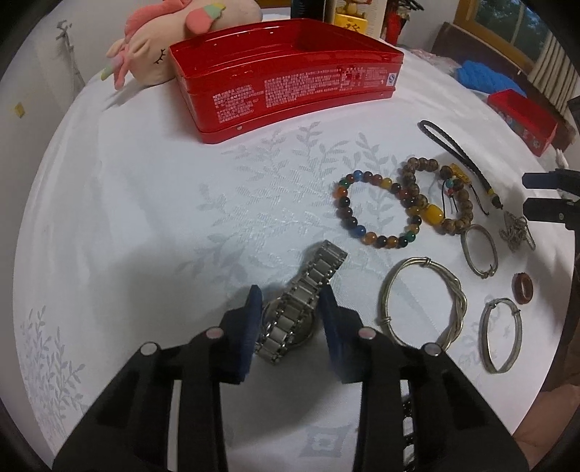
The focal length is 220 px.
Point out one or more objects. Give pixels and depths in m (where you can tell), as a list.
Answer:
- multicoloured bead bracelet (377,210)
- silver metal watch (311,275): 0.123 m
- brown bead bracelet (435,196)
- plush toy (174,39)
- open red tin (283,84): 0.157 m
- twisted silver bangle (420,301)

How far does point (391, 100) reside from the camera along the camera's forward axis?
223 millimetres

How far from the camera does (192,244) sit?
0.137m

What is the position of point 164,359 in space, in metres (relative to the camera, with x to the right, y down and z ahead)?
(-0.047, 0.045, 0.065)

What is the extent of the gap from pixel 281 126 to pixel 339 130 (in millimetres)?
54

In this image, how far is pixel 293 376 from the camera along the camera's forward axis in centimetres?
10.5

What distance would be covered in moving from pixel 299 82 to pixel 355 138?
7.2 cm

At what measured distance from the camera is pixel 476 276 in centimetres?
12.6

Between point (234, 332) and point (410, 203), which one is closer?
point (234, 332)

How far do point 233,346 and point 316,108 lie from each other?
0.218m

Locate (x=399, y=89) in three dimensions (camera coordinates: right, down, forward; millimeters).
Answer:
(159, -220, 244)

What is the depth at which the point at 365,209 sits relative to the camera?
0.489 feet

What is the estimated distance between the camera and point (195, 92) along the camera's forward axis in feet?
0.423

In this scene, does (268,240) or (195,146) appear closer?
(268,240)

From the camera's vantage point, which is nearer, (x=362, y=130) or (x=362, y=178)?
(x=362, y=178)

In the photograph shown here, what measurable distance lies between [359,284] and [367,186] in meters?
0.076

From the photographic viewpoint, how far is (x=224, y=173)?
0.163 meters

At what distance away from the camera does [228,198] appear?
152 mm
